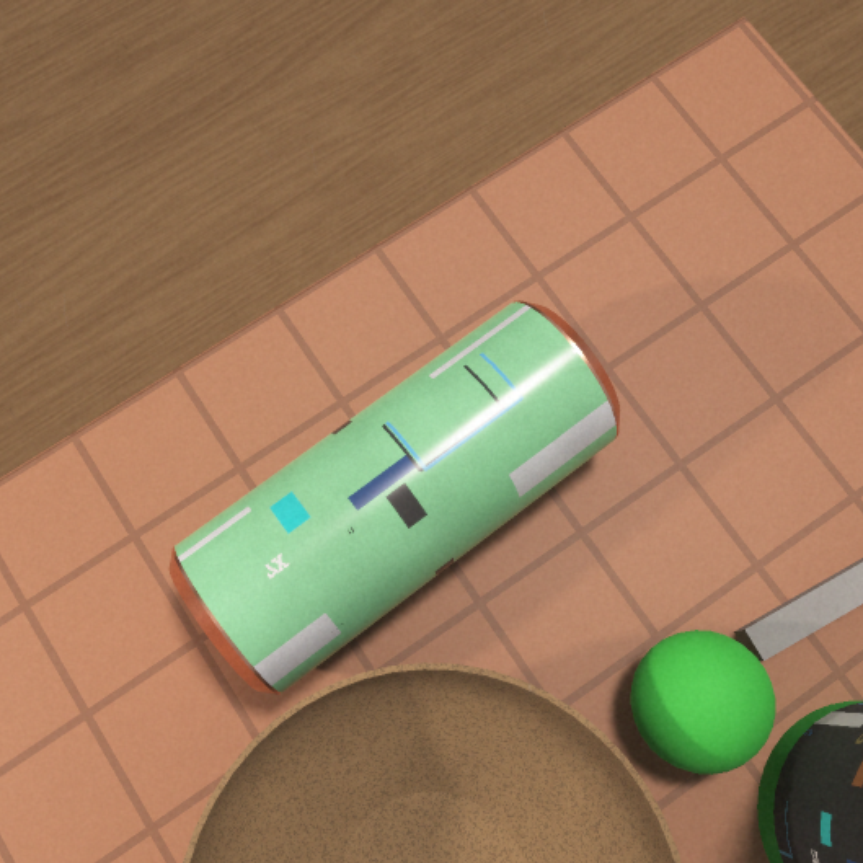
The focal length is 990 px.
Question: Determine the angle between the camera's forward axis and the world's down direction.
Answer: 15°

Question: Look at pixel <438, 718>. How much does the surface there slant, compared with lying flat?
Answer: 44°

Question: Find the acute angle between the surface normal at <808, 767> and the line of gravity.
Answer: 90°

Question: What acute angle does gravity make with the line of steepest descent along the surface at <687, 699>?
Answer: 65°

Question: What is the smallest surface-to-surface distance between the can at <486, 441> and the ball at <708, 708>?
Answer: 5.5cm

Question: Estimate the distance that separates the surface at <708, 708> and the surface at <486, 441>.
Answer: 9.4cm

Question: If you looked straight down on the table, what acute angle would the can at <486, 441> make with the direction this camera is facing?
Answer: 52°

